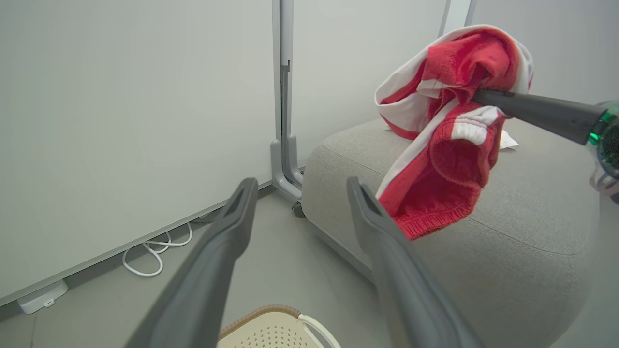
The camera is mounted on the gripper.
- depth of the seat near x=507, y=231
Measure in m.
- about 0.335m
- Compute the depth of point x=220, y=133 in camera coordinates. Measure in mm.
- about 694mm
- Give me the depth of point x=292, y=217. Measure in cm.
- about 85.2cm
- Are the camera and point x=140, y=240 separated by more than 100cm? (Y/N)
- N
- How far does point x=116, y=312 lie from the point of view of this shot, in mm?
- about 535mm
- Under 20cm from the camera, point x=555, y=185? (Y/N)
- N
